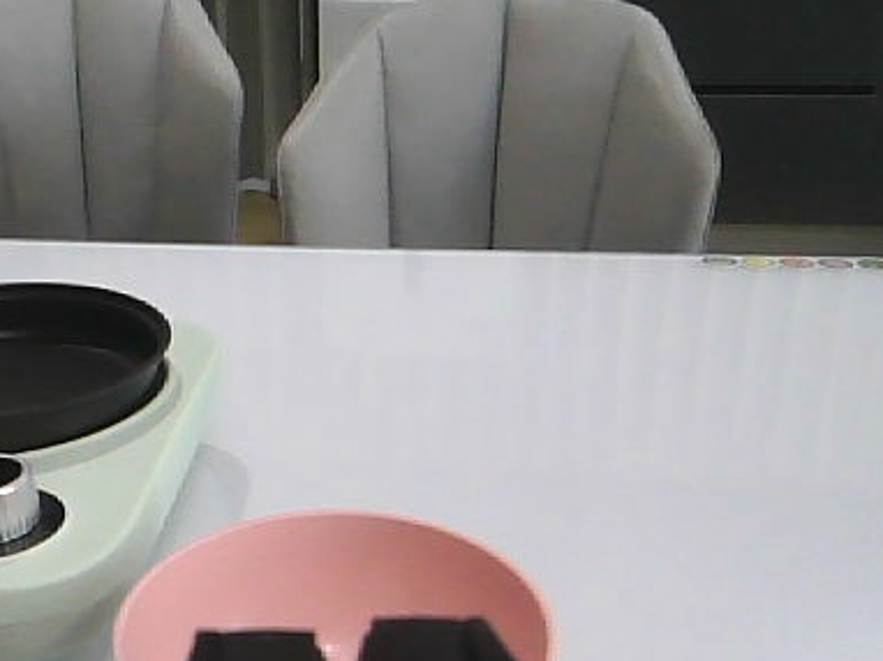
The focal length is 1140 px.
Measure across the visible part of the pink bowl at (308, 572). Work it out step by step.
Real size ≈ 13.3 cm
Edges: (117, 622), (544, 601)
Size in pixels = √((544 − 117)² + (622 − 601)²) = 428 px
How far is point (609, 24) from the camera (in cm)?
126.4
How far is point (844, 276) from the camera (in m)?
0.819
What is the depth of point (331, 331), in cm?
73.6
